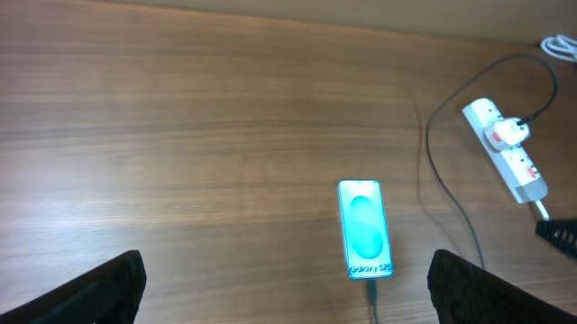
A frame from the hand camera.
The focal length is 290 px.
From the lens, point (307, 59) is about 54 cm away.
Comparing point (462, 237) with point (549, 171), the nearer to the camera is point (462, 237).
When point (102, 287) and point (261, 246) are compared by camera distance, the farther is point (261, 246).
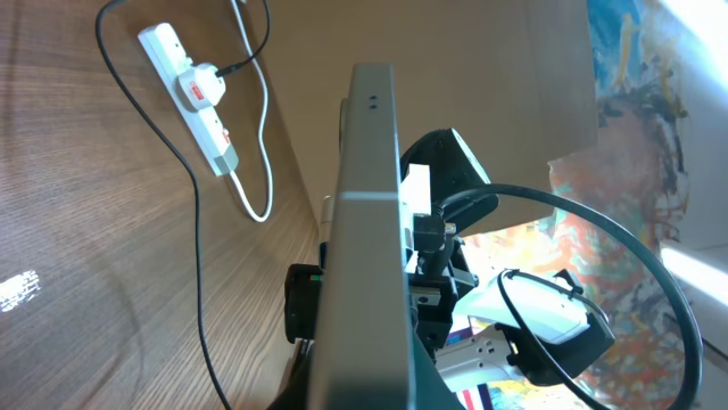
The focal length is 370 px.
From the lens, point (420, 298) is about 22 cm away.
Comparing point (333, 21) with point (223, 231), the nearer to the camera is point (223, 231).
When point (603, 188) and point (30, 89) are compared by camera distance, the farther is point (603, 188).
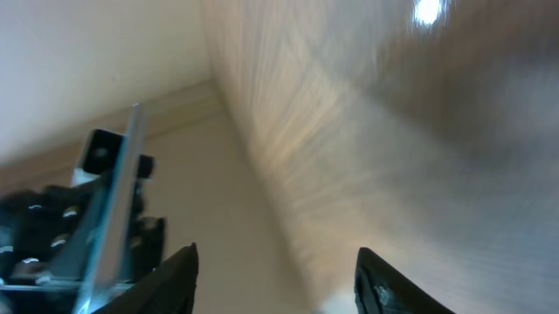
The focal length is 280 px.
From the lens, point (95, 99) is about 74 cm away.
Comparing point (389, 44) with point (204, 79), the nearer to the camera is point (389, 44).
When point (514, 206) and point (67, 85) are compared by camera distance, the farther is point (67, 85).
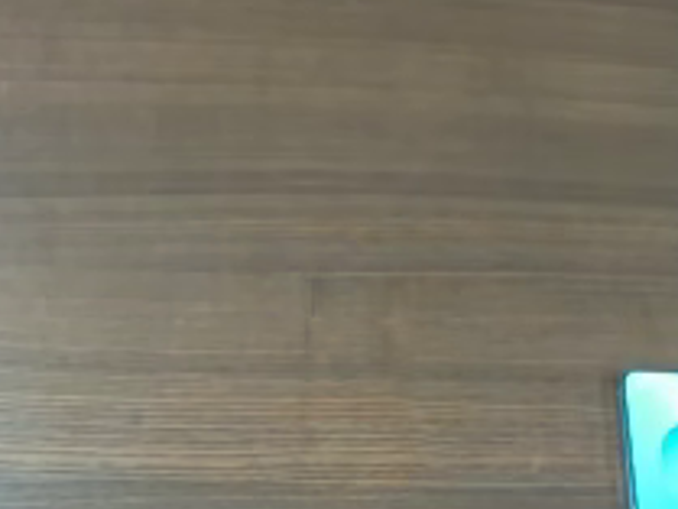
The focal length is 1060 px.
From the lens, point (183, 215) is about 51 cm away.
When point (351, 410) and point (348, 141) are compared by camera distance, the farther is point (348, 141).
